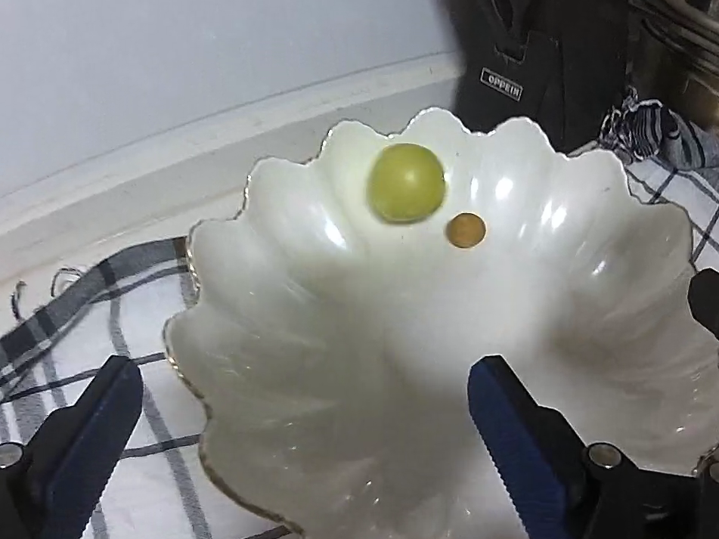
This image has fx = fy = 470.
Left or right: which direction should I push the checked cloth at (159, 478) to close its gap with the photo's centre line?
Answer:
right
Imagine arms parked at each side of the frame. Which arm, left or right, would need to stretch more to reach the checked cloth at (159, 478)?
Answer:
right
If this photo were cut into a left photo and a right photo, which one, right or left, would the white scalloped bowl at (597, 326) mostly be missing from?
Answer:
left
